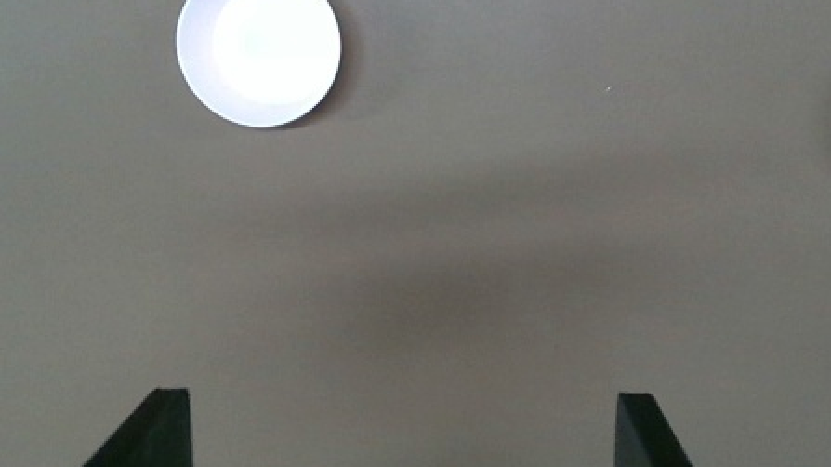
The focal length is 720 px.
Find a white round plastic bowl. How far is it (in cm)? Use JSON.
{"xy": [257, 28], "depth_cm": 55.5}
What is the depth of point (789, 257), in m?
0.573
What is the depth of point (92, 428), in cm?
61.1
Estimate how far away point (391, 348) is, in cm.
59.5
